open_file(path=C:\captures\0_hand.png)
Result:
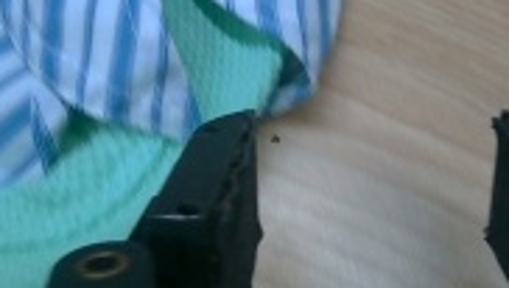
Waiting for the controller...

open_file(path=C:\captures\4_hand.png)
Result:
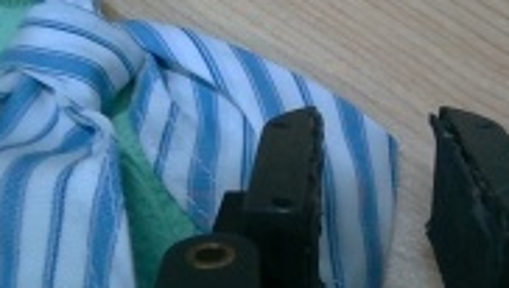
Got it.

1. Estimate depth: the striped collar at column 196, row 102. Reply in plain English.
It's roughly 10.1 centimeters from the lens.
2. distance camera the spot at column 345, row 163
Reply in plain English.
Close to 9.6 centimeters.
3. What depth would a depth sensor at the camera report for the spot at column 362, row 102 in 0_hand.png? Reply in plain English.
The spot at column 362, row 102 in 0_hand.png sits about 13.9 centimeters away.
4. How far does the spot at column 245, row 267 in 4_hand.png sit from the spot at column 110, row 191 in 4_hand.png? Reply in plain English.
3.7 centimeters or so.
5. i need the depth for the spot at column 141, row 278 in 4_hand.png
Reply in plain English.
About 9.3 centimeters from the camera.
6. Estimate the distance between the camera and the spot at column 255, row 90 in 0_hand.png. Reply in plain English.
13.3 centimeters, roughly.
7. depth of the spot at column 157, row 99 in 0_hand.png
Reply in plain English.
Estimated at 13.0 centimeters.
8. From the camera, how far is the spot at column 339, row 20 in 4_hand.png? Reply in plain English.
That's 13.5 centimeters.
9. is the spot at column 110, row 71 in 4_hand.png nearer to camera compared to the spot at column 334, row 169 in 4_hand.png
No
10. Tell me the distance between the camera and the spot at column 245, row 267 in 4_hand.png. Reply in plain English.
Looks like 6.6 centimeters.
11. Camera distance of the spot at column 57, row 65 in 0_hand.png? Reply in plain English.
The spot at column 57, row 65 in 0_hand.png sits about 13.1 centimeters away.
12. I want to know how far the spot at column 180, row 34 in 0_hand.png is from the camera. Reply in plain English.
About 14.0 centimeters from the camera.
